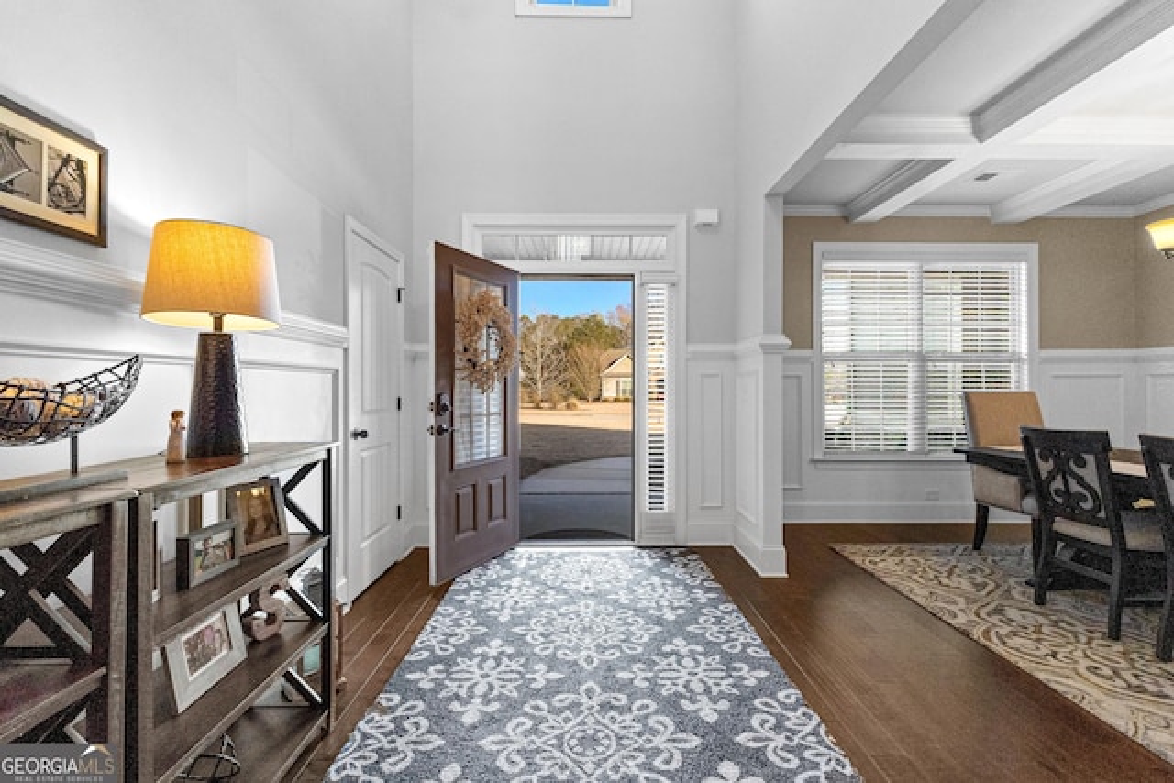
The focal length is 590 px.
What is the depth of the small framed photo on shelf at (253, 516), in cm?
183.0
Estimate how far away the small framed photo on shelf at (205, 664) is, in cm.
156.0
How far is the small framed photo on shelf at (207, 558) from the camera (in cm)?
155.4
